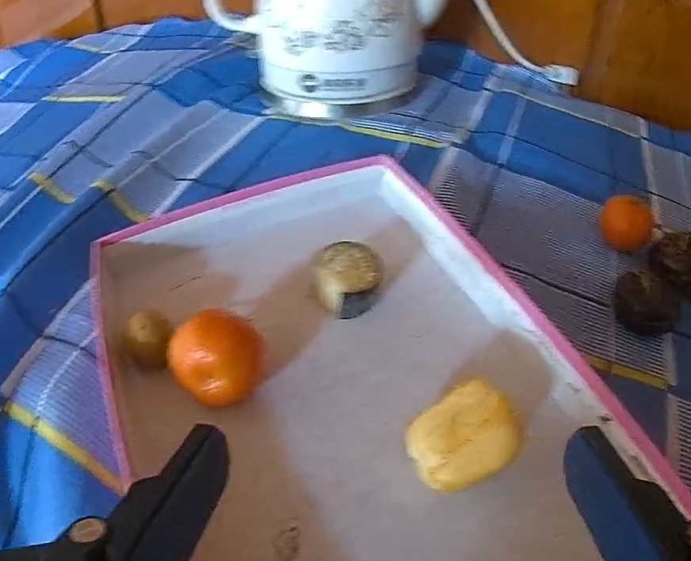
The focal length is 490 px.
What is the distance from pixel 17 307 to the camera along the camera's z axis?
0.239 m

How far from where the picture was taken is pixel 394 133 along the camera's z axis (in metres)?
0.384

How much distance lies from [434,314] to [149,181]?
0.759 feet

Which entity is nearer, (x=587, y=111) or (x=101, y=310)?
(x=101, y=310)

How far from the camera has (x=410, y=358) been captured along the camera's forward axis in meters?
0.232

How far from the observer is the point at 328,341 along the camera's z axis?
240 millimetres

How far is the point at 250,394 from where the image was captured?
219 mm

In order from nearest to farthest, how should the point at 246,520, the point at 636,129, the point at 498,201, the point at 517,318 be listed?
the point at 246,520
the point at 517,318
the point at 498,201
the point at 636,129

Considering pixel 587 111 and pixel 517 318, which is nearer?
pixel 517 318

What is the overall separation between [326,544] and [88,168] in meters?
0.338

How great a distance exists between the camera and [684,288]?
0.872 ft

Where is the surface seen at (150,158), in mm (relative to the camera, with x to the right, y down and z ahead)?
(-153, -94, 351)

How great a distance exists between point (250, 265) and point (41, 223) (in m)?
0.184

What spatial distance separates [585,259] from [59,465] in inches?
12.60

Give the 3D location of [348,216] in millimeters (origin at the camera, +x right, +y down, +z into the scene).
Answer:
(1, -40, 305)

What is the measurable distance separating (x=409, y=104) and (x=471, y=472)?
0.351m

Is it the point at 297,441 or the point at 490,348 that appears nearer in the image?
the point at 297,441

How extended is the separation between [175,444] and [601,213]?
0.960 ft

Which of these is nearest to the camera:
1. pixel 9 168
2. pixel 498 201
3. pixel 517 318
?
pixel 517 318

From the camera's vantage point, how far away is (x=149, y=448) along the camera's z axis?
0.196 m

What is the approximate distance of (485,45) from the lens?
51.2 cm

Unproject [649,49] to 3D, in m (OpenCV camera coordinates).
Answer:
(0.333, -0.266, 0.425)

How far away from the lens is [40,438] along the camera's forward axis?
19.5 centimetres
